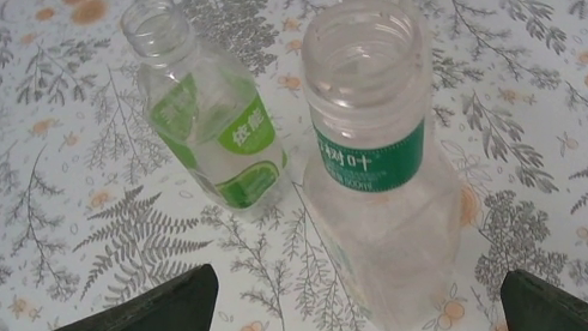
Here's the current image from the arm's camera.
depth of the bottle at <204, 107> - 10 inches.
